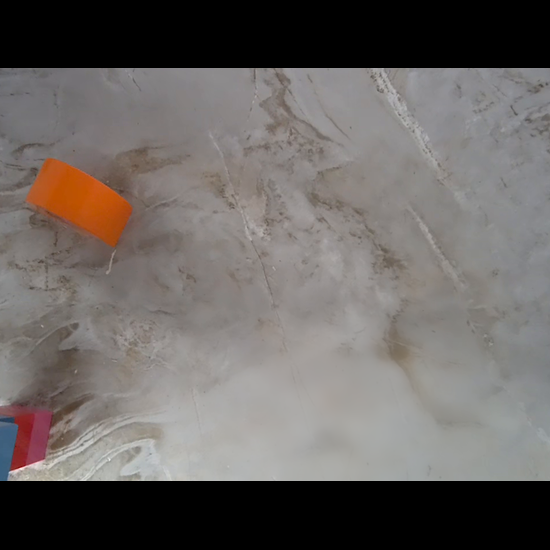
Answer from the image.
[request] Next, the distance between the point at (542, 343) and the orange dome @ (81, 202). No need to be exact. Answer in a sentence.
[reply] The actual distance between the point at (542, 343) and the orange dome @ (81, 202) is close to 13in.
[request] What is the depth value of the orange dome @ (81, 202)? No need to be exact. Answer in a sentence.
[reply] The camera sees the orange dome @ (81, 202) at a depth of 10in.
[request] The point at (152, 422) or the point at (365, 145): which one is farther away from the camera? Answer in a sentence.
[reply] Of the point at (152, 422) and the point at (365, 145), the one farther from the camera is the point at (365, 145).
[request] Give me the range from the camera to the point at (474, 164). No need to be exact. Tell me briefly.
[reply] The point at (474, 164) sits 12in from the camera.
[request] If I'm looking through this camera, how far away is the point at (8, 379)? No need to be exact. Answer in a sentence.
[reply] The z-distance from the camera to the point at (8, 379) is 11in.
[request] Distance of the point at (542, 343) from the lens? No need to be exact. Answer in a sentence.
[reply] Looking through the camera, the point at (542, 343) is about 10in away.
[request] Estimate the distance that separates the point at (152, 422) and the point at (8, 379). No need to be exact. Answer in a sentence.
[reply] The distance separating the point at (152, 422) and the point at (8, 379) is roughly 4in.
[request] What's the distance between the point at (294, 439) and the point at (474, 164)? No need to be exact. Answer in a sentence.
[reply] From the point at (294, 439) to the point at (474, 164) it is 9in.
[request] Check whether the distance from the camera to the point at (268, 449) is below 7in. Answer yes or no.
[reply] no
